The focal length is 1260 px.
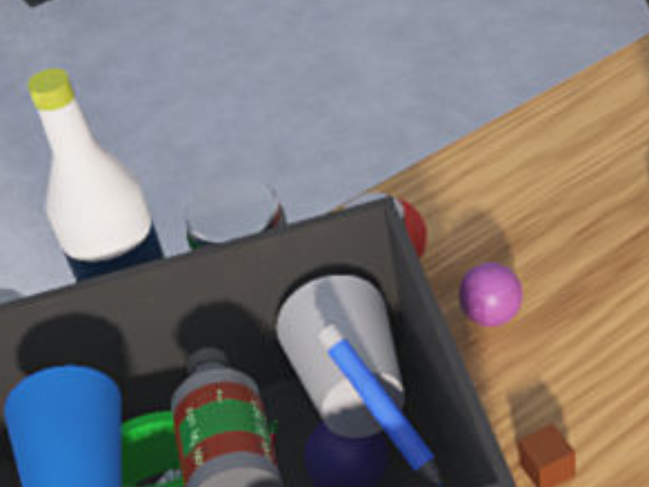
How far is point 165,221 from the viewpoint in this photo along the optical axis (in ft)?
7.980

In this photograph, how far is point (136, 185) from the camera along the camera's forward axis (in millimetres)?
1036

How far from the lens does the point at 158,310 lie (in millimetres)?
1021

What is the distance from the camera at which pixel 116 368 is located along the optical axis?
3.452 ft

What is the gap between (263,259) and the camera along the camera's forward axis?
39.78 inches

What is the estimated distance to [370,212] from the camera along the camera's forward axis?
1.004 m

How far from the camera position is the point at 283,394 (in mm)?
1099

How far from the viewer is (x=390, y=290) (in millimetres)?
1067

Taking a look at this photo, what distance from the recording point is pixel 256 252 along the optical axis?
3.295 feet
